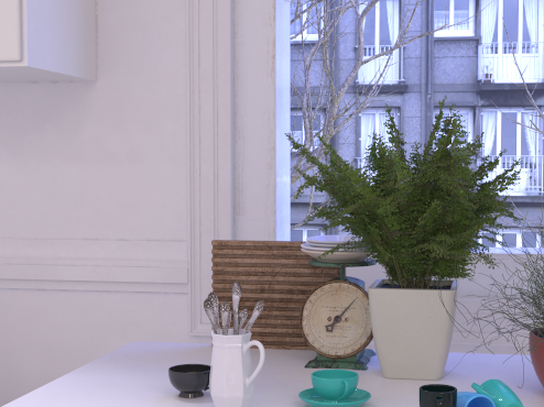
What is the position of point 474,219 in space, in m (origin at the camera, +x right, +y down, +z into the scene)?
(0.38, 0.03, 1.81)

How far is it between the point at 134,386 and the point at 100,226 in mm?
835

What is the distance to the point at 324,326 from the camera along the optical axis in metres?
1.95

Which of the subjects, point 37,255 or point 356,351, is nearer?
point 356,351

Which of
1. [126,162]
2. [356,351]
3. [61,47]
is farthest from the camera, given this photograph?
[126,162]

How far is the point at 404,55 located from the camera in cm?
566

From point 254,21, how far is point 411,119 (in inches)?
130

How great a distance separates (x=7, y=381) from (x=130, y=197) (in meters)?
0.60

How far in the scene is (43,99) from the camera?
2558 mm

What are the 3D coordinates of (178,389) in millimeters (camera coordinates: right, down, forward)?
(-160, 322, 1684)

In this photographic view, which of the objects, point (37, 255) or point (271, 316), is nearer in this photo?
point (271, 316)

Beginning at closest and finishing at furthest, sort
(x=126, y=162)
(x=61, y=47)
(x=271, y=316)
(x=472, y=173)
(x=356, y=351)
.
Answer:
(x=472, y=173)
(x=356, y=351)
(x=271, y=316)
(x=61, y=47)
(x=126, y=162)

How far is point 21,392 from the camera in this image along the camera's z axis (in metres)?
2.61

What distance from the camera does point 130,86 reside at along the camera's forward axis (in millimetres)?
2506

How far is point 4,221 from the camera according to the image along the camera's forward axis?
2.60 meters

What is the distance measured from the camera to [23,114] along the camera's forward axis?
2.57 m

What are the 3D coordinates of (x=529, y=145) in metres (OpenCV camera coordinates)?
(1.46, -0.33, 5.53)

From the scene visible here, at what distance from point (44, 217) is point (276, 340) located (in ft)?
2.61

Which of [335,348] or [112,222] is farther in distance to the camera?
[112,222]

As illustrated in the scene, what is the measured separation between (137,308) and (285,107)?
653 millimetres

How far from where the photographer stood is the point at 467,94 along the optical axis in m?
5.59

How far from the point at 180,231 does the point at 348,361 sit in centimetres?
72

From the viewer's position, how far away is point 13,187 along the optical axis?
259 centimetres
